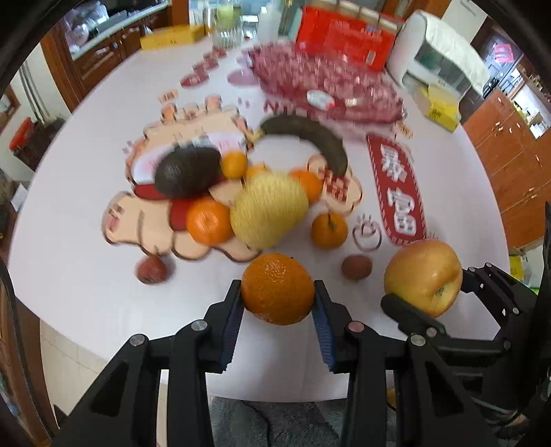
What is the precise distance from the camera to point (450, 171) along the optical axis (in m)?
0.339

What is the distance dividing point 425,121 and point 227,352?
63.8 cm

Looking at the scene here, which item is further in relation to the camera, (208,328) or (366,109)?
(366,109)

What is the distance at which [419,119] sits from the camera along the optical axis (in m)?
0.390

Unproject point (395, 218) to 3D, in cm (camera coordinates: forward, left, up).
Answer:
(26.1, -17.0, 2.1)

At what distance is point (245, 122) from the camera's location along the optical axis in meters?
0.279

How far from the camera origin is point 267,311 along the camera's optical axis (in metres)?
0.096

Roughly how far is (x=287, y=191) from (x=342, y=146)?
14.7 centimetres

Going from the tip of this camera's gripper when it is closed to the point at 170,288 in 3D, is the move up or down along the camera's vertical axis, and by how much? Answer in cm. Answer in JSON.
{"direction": "down", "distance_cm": 2.1}

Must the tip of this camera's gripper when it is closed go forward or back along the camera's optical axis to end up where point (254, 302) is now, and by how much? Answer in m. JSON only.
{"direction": "back", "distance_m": 0.033}

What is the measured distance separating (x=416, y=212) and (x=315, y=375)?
268 millimetres

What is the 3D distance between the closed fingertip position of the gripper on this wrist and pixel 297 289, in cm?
3.4

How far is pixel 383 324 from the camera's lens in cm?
20.8

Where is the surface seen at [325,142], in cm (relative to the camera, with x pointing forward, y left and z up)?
(25.8, -6.9, 12.0)

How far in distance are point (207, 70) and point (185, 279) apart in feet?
1.346

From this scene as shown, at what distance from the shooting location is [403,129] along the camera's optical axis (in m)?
0.351

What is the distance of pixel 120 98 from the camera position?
10.91 inches

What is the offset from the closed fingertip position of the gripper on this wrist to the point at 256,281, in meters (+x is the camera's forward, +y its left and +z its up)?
(-0.032, 0.008, 0.012)

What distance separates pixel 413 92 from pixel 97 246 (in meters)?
0.816

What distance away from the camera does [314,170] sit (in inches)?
10.45

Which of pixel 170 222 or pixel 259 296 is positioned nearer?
pixel 259 296

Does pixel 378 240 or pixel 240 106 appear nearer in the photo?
pixel 378 240

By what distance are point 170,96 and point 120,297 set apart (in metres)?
0.334

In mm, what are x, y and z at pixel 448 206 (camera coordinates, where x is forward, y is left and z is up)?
(296, -327, 50)

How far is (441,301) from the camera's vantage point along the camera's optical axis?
0.369 ft

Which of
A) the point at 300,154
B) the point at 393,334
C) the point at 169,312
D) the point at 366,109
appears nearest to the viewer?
the point at 169,312

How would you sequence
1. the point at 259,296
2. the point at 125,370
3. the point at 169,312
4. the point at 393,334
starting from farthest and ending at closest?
1. the point at 393,334
2. the point at 169,312
3. the point at 259,296
4. the point at 125,370
